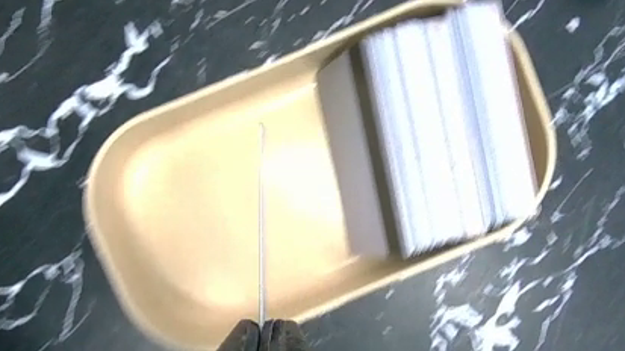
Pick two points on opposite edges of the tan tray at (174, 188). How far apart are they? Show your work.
Actual size ~ 10.0 cm
Opposite edges: (256, 69), (350, 299)
Size in pixels = sqrt((350 - 256)**2 + (299 - 69)**2) = 248 px
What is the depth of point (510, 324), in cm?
29.2
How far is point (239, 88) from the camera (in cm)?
24.7
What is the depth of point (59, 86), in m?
0.274
